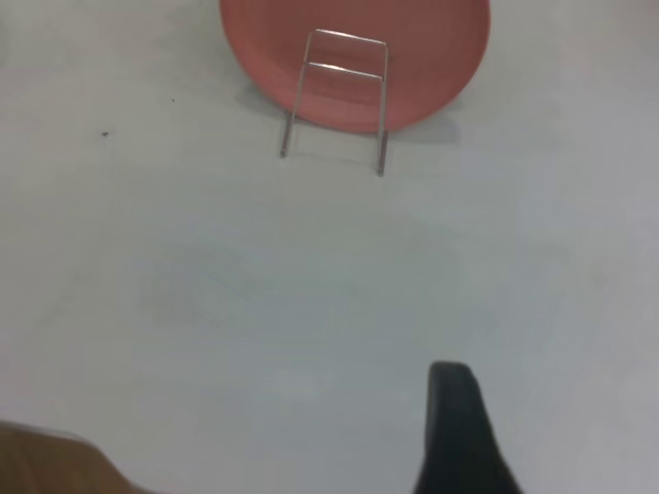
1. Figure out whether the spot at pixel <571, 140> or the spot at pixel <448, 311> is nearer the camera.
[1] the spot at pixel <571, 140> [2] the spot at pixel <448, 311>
2
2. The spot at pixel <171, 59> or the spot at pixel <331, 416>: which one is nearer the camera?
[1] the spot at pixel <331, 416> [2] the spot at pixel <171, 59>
1
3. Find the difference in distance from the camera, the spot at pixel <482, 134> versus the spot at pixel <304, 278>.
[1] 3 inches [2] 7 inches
1
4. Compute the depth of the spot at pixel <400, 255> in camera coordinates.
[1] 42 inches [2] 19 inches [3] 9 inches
2
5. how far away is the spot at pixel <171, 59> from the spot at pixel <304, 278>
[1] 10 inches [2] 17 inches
1
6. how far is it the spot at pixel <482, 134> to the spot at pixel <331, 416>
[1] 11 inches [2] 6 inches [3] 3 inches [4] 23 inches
1
